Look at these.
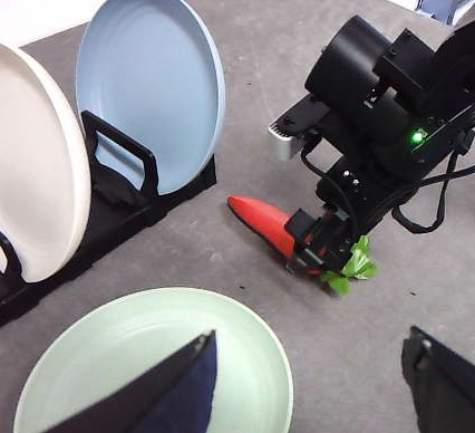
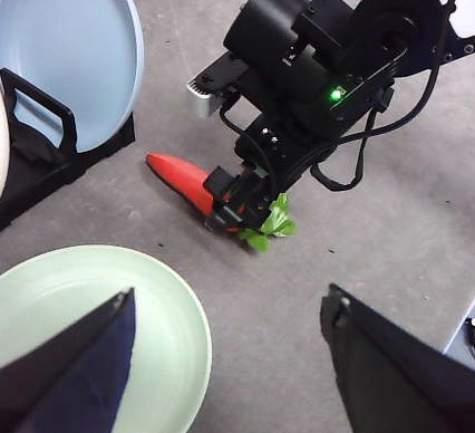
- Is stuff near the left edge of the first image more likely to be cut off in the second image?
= yes
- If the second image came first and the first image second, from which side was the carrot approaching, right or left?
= left
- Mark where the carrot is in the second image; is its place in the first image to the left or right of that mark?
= right
